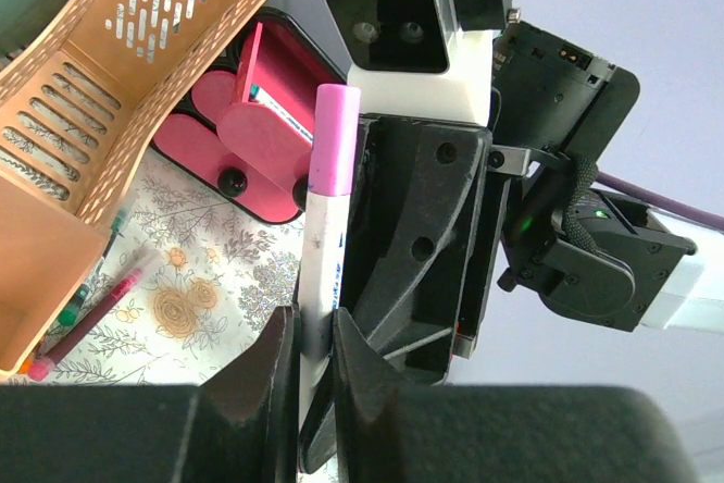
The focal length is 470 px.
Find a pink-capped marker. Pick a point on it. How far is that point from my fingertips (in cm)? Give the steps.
Where the fingertips would meet: at (314, 312), depth ≈ 14.9 cm
Pink-capped marker: at (328, 205), depth ≈ 13.4 cm
Forward = object depth - fingertip depth = 13.4 - 14.9 = -1.5 cm
Right of the fingertips ≈ 0.4 cm
Down from the fingertips ≈ -3.2 cm
Total distance = √(forward² + right² + down²) = √((-1.5)² + 0.4² + (-3.2)²) = 3.6 cm
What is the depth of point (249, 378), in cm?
8.7
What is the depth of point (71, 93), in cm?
40.5
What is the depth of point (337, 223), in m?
0.136
